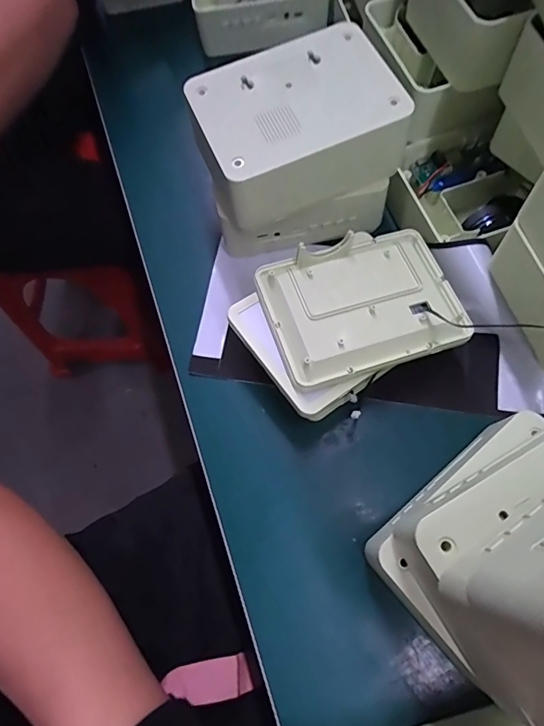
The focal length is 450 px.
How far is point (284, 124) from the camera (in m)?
0.302
